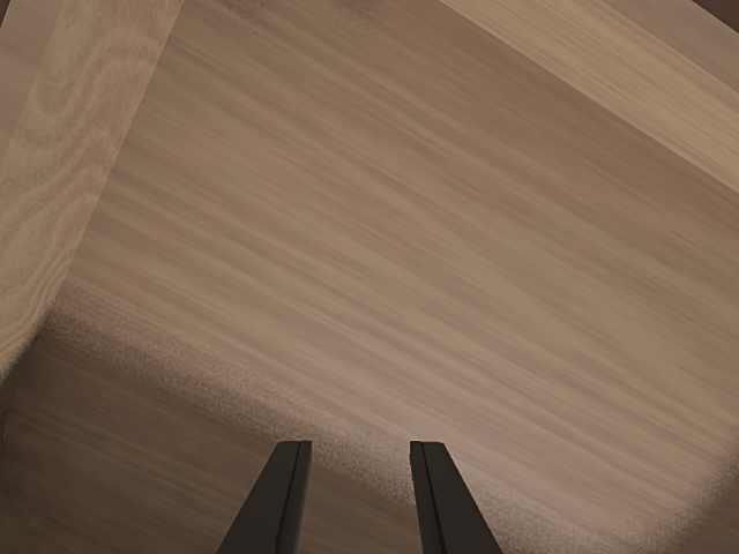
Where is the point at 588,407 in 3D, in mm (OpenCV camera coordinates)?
(63, 38, 133)

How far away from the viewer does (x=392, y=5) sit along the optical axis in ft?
0.354

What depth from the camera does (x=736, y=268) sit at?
124 millimetres

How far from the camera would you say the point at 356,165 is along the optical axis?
11.6 centimetres

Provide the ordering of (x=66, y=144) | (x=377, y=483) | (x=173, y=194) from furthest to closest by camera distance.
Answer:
(x=377, y=483)
(x=173, y=194)
(x=66, y=144)

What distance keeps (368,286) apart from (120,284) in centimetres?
6.6

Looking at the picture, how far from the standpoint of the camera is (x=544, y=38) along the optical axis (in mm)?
98

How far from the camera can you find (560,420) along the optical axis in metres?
0.133

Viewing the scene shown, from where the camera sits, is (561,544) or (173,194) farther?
(561,544)

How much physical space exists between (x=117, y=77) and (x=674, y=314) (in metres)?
0.150

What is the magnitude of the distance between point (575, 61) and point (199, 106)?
87 mm

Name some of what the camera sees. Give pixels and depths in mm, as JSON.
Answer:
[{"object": "tray", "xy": [368, 269], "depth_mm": 122}]

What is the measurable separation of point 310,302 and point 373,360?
24mm

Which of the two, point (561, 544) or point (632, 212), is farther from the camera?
point (561, 544)

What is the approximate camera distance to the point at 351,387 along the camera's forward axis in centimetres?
13.0

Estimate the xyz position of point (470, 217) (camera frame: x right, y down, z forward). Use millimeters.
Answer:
(26, -15, 120)

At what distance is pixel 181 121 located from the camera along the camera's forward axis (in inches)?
4.44

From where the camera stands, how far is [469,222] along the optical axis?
0.393 feet
